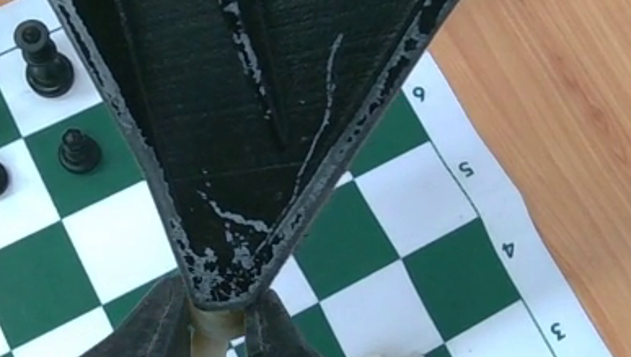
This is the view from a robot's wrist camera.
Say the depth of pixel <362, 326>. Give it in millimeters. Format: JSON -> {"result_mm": 272}
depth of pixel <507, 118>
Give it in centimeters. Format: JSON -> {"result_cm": 30.8}
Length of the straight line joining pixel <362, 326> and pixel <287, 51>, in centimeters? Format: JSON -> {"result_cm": 18.8}
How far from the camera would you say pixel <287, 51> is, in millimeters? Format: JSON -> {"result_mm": 101}
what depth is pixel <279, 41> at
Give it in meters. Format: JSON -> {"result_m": 0.101}
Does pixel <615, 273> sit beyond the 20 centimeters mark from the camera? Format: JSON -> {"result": true}
